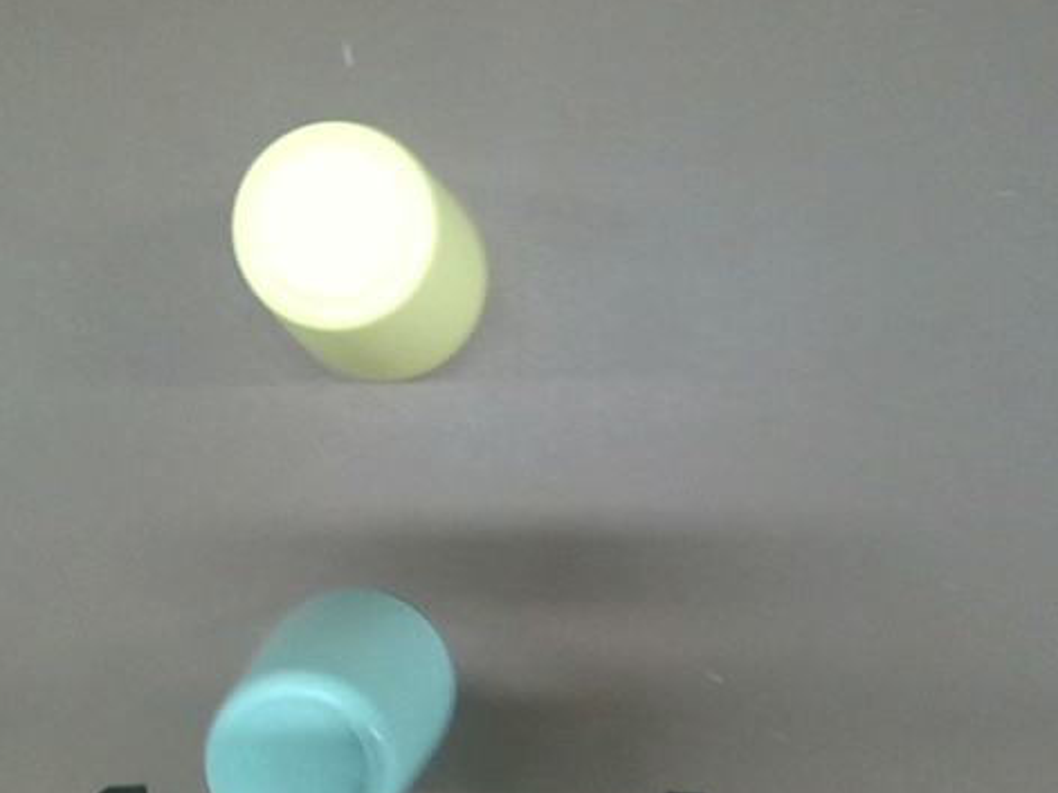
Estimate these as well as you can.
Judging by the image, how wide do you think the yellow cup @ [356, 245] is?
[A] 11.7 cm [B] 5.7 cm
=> B
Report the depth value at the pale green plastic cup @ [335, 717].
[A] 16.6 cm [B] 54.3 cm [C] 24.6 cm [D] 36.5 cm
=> C
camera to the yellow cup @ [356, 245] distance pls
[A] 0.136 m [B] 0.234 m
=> B
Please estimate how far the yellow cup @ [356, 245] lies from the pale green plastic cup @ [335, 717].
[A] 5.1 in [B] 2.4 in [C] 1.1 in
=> A
